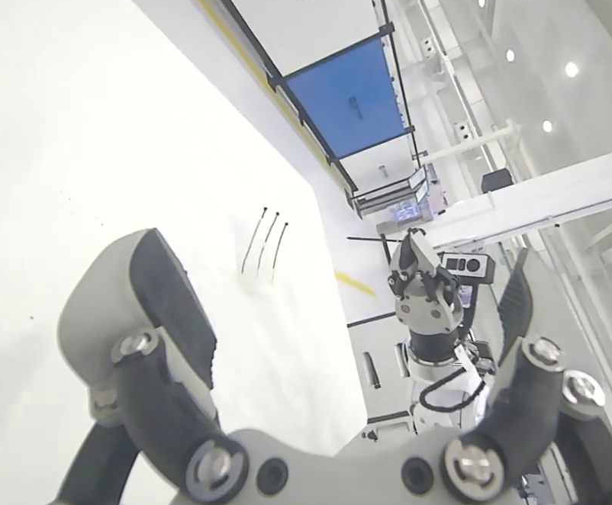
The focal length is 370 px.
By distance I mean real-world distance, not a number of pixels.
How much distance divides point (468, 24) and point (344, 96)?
11.817ft

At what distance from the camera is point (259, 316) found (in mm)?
486

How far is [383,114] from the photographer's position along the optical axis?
9.447 ft

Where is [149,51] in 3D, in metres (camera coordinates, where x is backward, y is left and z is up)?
(-0.418, 0.185, 0.240)

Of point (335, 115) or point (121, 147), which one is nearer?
point (121, 147)

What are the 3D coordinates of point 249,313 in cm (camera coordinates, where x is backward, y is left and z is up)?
(-46.7, 7.2, -7.9)

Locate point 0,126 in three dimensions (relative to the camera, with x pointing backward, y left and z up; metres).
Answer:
(-0.243, 0.202, 0.084)

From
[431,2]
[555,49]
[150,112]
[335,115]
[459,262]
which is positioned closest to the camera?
[150,112]

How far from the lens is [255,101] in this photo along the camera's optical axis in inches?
85.01

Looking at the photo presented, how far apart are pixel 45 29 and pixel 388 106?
2.870 m

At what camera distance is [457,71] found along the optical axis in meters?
4.763

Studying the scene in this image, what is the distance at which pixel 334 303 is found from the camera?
2.575ft

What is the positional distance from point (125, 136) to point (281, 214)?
34.1 cm

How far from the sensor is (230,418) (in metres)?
0.375

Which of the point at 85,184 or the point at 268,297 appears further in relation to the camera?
the point at 268,297

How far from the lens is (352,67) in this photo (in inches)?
94.77

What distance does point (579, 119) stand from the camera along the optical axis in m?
3.442

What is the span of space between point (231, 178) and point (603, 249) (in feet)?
16.639

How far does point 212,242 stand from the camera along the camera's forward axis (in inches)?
17.22

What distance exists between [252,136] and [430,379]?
48.6cm

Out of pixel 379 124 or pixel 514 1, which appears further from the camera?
pixel 514 1

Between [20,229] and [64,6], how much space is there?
0.733 ft

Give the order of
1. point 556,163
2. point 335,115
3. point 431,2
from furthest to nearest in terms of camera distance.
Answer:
point 431,2
point 556,163
point 335,115
